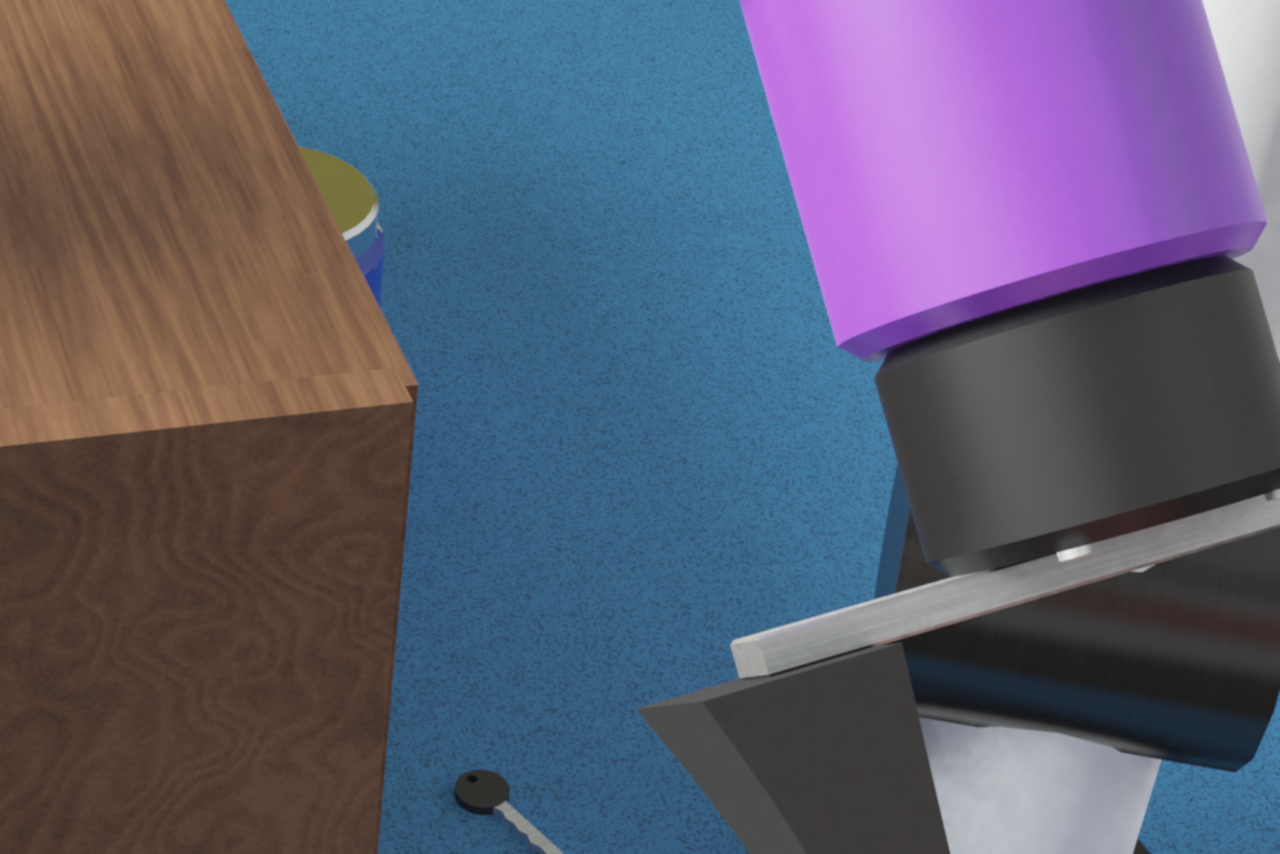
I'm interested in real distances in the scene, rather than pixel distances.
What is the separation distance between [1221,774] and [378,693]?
1.449ft

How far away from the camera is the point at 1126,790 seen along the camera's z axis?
82.0 cm

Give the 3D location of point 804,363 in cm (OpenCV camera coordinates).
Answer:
(7.3, -2.8, 120.3)

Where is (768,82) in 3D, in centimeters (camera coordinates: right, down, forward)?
(1.9, -5.1, 40.1)

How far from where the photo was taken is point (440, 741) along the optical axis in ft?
3.184

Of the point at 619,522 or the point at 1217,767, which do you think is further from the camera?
the point at 619,522

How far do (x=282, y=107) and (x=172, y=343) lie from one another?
721 mm

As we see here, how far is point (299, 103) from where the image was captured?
1.342m

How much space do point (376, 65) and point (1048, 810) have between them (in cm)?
69.5

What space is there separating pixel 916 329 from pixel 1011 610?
15.38 inches

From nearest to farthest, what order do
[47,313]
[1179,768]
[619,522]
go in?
1. [47,313]
2. [1179,768]
3. [619,522]

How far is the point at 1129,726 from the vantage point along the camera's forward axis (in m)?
0.781

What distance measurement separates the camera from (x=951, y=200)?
0.375 metres

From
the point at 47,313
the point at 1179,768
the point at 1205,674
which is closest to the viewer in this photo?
the point at 47,313

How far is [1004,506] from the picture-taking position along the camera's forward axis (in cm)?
38.0

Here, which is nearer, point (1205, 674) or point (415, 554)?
point (1205, 674)

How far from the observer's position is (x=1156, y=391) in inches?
14.74

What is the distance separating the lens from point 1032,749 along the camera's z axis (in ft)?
2.632

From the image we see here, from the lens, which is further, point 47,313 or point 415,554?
point 415,554

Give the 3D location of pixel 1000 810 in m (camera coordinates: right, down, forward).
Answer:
(0.109, 0.116, 0.818)

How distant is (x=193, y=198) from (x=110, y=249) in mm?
33

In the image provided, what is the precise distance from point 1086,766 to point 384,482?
27.3cm

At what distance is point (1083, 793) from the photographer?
812mm
